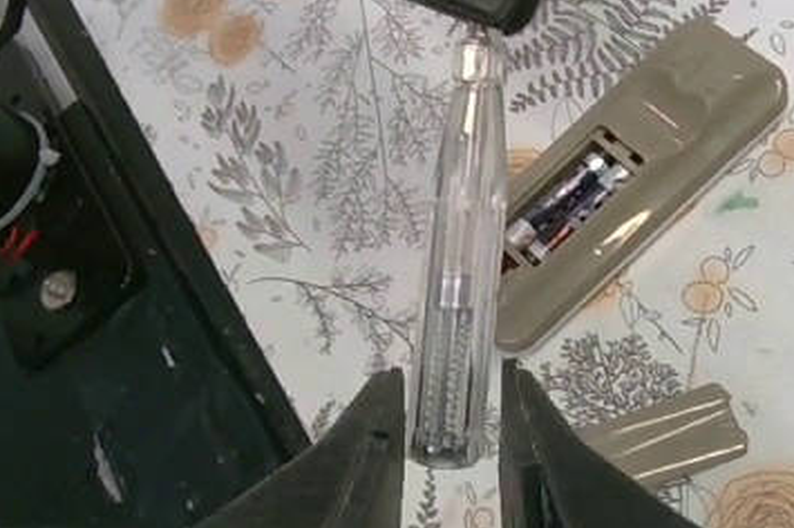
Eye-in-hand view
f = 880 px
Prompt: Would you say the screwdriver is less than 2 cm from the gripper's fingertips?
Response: Yep

